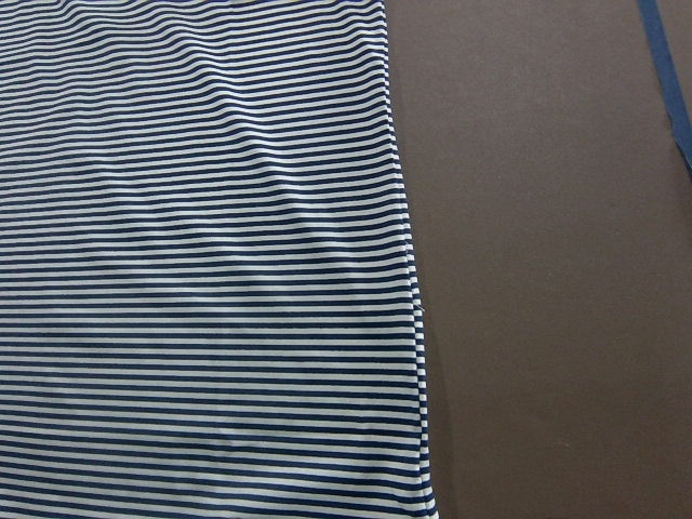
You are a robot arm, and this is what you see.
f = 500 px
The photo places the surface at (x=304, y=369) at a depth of 0.28 meters.
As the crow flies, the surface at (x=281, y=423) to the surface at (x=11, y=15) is 0.39 meters.
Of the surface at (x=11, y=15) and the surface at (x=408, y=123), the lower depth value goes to the surface at (x=408, y=123).
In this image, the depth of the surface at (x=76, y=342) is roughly 0.32 meters.
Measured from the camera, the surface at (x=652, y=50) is 0.28 meters away.
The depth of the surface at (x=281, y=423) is 0.28 meters.
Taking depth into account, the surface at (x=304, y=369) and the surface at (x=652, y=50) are 0.27 meters apart.
